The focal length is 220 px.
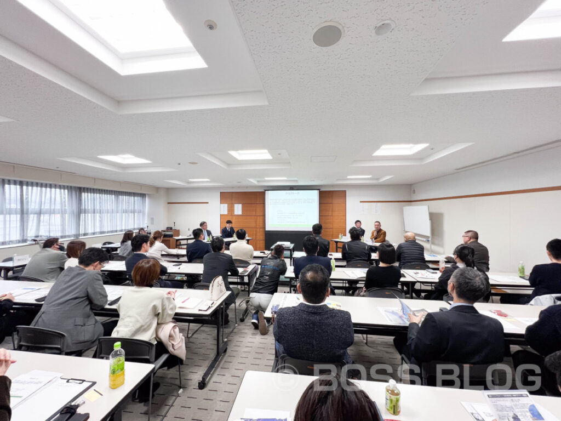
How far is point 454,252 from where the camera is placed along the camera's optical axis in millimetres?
2857

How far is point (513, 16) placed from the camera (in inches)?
54.1

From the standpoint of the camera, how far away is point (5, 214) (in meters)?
5.02

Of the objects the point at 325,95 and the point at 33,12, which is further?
the point at 325,95

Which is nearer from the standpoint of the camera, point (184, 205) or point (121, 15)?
point (121, 15)

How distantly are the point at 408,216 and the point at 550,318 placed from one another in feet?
23.1

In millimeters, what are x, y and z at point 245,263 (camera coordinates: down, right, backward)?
(990, -655, -4031)

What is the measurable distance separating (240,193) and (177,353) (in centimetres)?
767

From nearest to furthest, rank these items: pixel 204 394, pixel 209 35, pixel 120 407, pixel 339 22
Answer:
pixel 120 407 → pixel 339 22 → pixel 209 35 → pixel 204 394

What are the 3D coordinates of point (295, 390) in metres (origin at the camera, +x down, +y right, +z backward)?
(0.95, 0.08, -1.15)

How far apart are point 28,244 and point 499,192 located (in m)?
10.8

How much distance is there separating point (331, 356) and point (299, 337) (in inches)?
8.5

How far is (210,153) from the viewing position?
4.50 m

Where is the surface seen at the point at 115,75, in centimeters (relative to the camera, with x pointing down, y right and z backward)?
(-123, -151, -199)

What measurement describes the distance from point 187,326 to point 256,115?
326 centimetres

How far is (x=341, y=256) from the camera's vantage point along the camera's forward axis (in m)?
4.96

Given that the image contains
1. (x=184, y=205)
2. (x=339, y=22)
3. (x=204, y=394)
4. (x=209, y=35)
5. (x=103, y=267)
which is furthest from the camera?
(x=184, y=205)

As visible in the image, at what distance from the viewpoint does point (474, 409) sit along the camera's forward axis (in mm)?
1033

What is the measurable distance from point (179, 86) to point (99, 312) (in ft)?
8.52

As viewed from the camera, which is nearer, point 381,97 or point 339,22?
point 339,22

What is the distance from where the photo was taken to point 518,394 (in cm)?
95

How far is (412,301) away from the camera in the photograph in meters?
2.37

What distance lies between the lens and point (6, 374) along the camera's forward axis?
4.11ft
